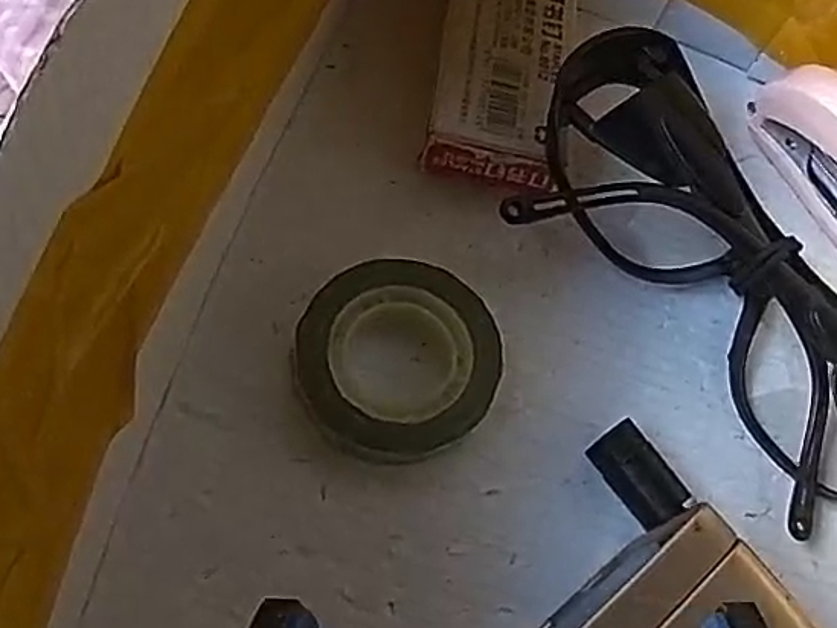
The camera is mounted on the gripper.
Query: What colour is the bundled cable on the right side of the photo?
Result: Black
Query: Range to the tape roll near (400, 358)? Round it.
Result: About 21 centimetres from the camera.
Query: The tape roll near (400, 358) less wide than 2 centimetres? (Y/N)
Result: N.
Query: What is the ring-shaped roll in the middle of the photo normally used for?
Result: Sticking things together
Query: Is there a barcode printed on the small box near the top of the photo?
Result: Yes
